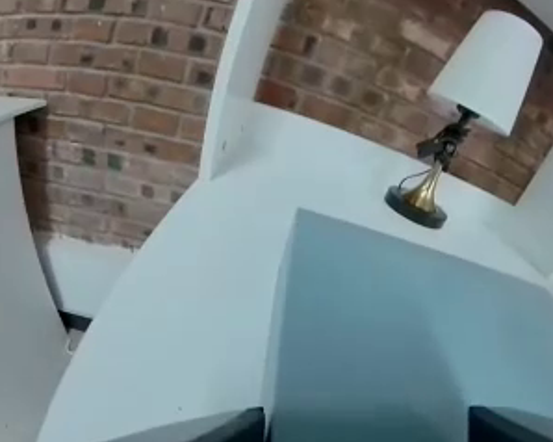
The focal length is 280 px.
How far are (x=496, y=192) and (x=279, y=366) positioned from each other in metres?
0.839

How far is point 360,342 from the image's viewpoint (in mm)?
103

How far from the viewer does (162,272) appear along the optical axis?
0.229 metres

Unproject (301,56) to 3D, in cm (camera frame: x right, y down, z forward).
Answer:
(3.5, -34.5, 56.9)

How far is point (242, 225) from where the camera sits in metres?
0.317

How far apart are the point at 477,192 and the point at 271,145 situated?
0.502 metres

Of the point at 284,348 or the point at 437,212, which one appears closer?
the point at 284,348

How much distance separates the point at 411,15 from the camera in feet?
1.618

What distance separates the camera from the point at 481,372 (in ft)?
0.297

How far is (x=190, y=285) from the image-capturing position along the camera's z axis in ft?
0.735

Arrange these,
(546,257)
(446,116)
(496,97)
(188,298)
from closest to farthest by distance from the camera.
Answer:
1. (188,298)
2. (496,97)
3. (546,257)
4. (446,116)

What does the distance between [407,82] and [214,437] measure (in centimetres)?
68.8

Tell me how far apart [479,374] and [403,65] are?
0.640 meters

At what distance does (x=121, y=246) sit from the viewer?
0.830 meters

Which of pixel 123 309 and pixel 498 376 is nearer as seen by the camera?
pixel 498 376

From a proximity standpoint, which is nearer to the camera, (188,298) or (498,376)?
(498,376)

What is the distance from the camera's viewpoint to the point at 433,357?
97 millimetres

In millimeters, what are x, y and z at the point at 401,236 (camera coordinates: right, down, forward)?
(187, 20, 396)

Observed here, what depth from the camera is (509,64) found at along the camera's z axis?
303 mm

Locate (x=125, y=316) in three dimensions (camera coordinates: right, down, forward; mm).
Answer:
(-105, 60, 184)

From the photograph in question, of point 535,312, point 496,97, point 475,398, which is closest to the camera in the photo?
point 475,398

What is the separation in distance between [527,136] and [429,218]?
47.0 centimetres

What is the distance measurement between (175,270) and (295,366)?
0.542ft
